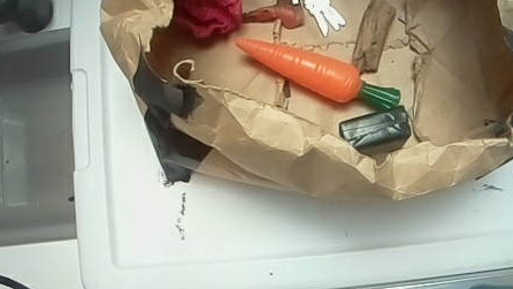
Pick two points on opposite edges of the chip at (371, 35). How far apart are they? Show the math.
Actual span ≈ 2.3 cm
Edge pixels: (358, 31), (385, 40)
Apparent span = sqrt((385 - 358)^2 + (40 - 31)^2) = 28 px
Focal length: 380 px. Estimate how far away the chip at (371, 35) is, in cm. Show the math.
Depth = focal length * actual span / apparent span = 380 * 2.3 / 28 = 31.2 cm
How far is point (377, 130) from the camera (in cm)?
26.1
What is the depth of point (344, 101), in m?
0.287
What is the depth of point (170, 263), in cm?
29.0
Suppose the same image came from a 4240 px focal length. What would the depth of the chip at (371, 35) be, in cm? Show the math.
Depth = focal length * actual span / apparent span = 4240 * 2.3 / 28 = 348.3 cm
